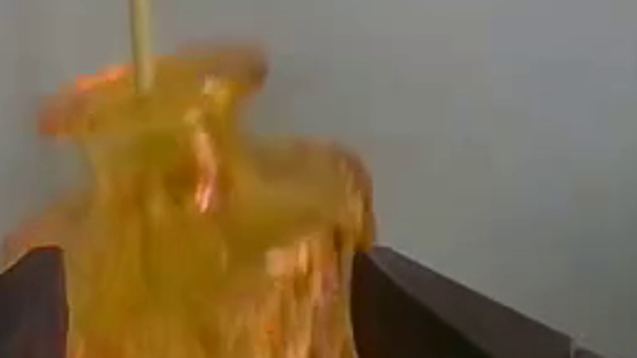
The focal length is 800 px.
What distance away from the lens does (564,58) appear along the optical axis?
20.2cm

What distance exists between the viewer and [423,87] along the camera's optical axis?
0.661 feet

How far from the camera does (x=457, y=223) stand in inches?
8.30

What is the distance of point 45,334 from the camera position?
8.2 cm

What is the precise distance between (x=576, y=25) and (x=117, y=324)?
0.429 feet

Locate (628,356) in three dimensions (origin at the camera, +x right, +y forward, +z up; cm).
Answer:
(7.5, 22.3, -4.4)

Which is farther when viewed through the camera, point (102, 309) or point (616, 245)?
point (616, 245)

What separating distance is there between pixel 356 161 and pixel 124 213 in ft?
0.282

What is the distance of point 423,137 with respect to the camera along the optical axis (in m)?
0.205

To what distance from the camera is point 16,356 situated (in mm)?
72

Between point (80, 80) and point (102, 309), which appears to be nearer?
point (102, 309)

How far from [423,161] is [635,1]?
0.059m

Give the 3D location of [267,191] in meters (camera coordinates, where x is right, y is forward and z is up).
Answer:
(-0.009, 0.136, -0.002)

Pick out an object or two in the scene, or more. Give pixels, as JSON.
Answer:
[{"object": "orange-yellow glass vase", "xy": [211, 317]}]

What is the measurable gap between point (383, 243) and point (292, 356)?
0.079m

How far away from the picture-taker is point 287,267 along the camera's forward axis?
0.133 meters

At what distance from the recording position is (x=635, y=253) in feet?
0.709

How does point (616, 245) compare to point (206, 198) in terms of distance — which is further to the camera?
point (616, 245)
